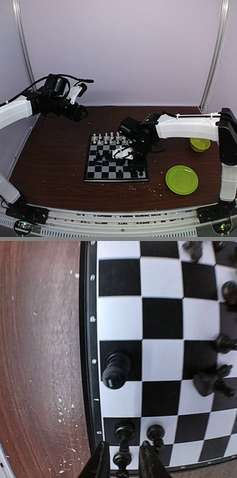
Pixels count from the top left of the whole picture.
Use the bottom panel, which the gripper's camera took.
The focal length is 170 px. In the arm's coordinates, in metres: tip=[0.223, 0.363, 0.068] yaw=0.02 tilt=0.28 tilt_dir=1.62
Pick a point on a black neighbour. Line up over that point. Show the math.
Black neighbour: at (156, 432)
Spot straight below the gripper: (124, 418)
Offset right in the picture: about 0.027 m
Offset up in the picture: about -0.012 m
Picture right, in the arm's axes = (cos(yaw), sin(yaw)) = (cos(0.02), sin(0.02)) = (1.000, 0.020)
Picture up, in the arm's axes = (-sin(yaw), cos(yaw)) = (-0.020, 1.000)
Move = offset right * picture right + offset up * picture up = 0.027 * (1.000, 0.020) + (-0.012) * (-0.020, 1.000) = (0.027, -0.011) m
Target = tip + move = (0.223, 0.363) + (0.027, -0.011) = (0.250, 0.352) m
Distance to move = sqrt(0.027^2 + (-0.011)^2) = 0.029 m
Lined up before moving (within 0.02 m)? 0.029 >= 0.02, so no
